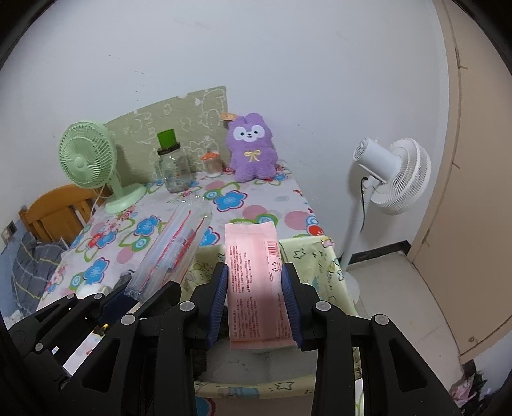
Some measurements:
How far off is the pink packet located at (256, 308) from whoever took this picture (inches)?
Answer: 4.3 inches or so.
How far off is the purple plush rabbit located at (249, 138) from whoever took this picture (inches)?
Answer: 20.7 inches or so.
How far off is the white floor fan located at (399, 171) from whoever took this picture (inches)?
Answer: 19.6 inches or so.
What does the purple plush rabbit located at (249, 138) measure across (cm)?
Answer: About 12.3 centimetres, judging by the image.
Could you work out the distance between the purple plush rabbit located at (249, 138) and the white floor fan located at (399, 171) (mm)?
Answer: Estimated: 487 millimetres.
